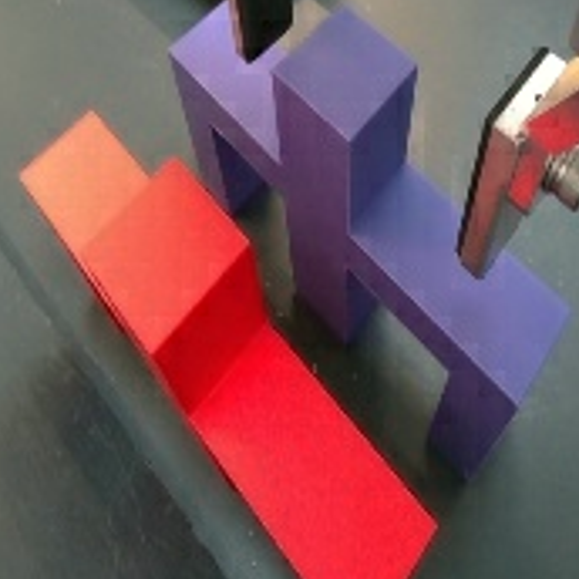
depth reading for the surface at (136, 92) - 0.286 m
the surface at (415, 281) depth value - 0.156 m
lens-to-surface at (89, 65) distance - 0.296 m
